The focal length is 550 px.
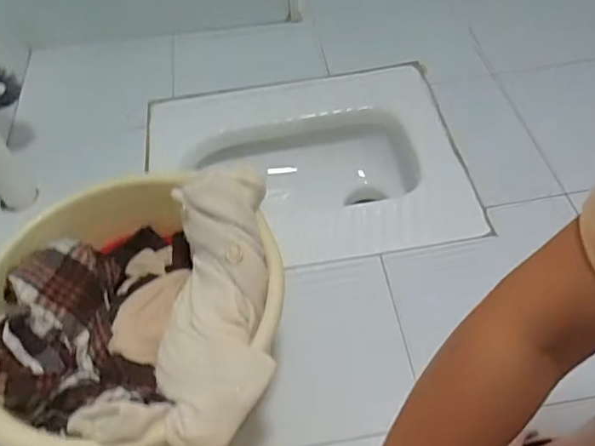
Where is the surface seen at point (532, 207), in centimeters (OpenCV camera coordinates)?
(35.7, -2.4, 83.1)

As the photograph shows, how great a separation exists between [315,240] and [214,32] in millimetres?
606

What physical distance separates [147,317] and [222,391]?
14.3 centimetres

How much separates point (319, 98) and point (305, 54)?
30.7 cm

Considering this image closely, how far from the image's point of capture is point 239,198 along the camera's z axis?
0.596 metres

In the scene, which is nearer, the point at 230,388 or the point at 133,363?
the point at 230,388

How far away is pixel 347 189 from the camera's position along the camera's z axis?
1.073 m

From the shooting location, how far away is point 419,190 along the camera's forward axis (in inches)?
34.42

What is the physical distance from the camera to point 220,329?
0.555m

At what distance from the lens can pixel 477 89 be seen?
111.0 centimetres

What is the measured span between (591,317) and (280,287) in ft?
1.029

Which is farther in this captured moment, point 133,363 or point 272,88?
point 272,88

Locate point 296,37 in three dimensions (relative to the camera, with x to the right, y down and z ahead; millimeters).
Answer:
(-2, -428, 1266)

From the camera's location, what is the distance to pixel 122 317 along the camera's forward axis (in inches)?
23.17

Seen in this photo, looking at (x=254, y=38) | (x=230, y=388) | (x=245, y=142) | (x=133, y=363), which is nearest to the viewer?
(x=230, y=388)

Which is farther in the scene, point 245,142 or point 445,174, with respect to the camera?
point 245,142

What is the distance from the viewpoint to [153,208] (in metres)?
0.696

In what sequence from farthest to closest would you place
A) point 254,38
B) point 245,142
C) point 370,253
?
point 254,38, point 245,142, point 370,253

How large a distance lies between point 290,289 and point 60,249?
12.45 inches

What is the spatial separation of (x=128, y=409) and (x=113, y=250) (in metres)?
0.270

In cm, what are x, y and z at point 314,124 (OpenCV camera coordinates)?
(3.2, -18.3, 102.2)

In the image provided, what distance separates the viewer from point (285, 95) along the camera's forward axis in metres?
1.077

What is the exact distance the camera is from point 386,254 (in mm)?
813
